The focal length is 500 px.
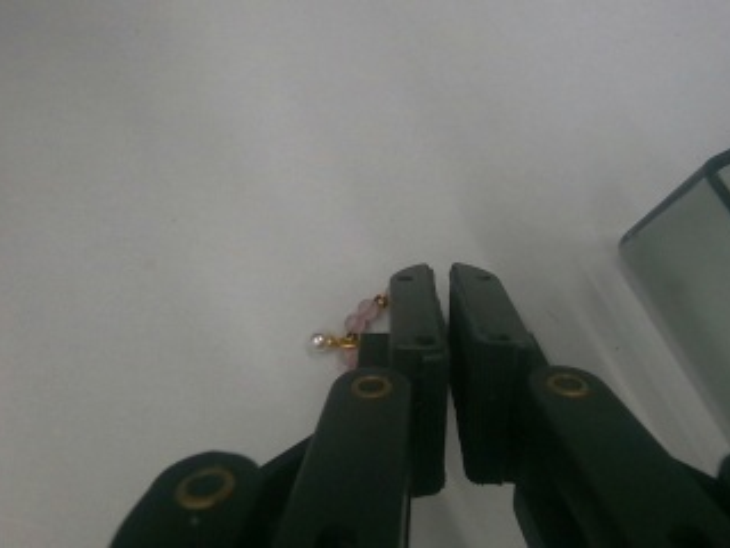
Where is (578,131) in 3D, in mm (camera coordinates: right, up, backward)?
(55, 37, -126)

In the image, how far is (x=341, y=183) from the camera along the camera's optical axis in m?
0.124

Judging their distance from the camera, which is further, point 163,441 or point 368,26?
point 368,26

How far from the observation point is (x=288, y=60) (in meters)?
0.135

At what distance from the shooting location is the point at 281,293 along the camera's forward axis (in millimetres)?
117

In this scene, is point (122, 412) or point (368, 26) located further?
point (368, 26)

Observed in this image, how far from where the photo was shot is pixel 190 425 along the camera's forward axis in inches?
4.30

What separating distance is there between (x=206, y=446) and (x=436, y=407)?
0.061 m

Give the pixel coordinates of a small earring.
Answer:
(352,323)

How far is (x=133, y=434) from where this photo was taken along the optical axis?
0.109 metres

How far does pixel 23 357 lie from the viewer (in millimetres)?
115

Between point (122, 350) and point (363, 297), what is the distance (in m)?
0.056

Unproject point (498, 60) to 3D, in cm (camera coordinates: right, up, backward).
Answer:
(3.6, 5.8, -13.3)

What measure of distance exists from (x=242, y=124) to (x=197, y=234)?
32 mm

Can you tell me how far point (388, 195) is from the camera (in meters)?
0.123

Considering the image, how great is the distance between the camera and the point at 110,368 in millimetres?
113

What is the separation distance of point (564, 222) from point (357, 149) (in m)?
0.055
